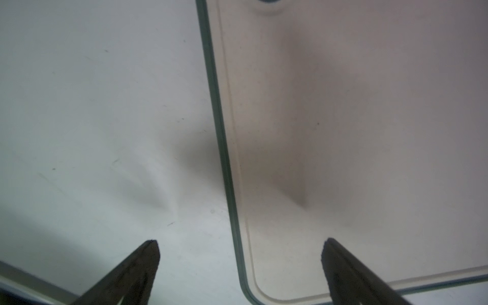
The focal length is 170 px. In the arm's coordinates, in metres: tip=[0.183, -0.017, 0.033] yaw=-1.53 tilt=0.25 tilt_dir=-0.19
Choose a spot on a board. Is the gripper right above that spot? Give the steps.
Board: pixel (343, 132)
Where the gripper would land: (239, 215)
Offset right in the image ≈ 0.068 m
Offset up in the image ≈ 0.056 m
Image right, in the arm's axes = (cos(yaw), sin(yaw)) = (cos(-1.53), sin(-1.53)) = (0.041, -0.999)
Image up, in the arm's axes = (-sin(yaw), cos(yaw)) = (0.999, 0.041)
Move = offset right × image right + offset up × image up = 0.068 × (0.041, -0.999) + 0.056 × (0.999, 0.041) = (0.059, -0.066) m
New position = tip + move = (0.183, -0.017) + (0.059, -0.066) = (0.242, -0.083) m
Distance to move = √(0.059² + (-0.066)²) = 0.089 m
Lined up (within 0.02 m)? 0.089 ≥ 0.02, so no
